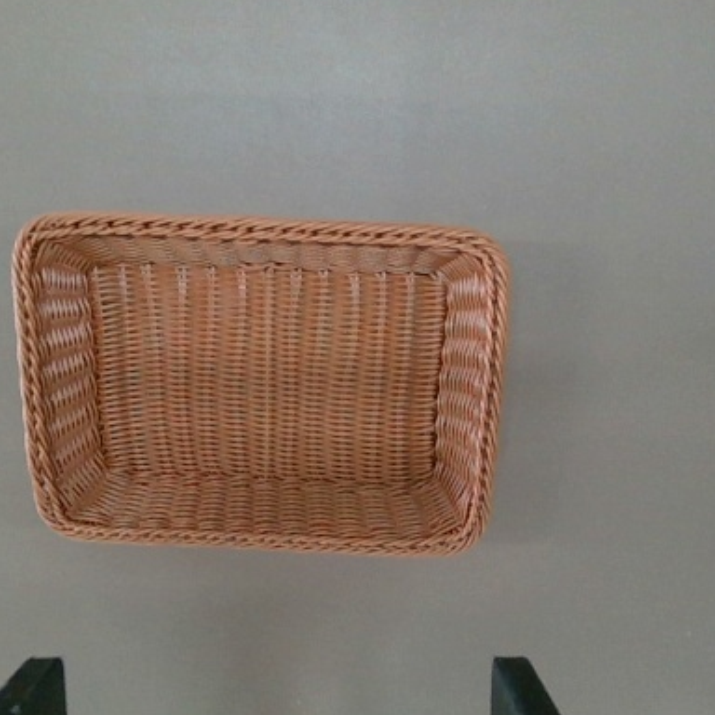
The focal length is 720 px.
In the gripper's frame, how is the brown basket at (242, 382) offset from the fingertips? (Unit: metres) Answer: It's 0.055 m to the left, 0.041 m up and 0.403 m forward.
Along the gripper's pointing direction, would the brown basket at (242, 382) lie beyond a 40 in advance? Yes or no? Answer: No.
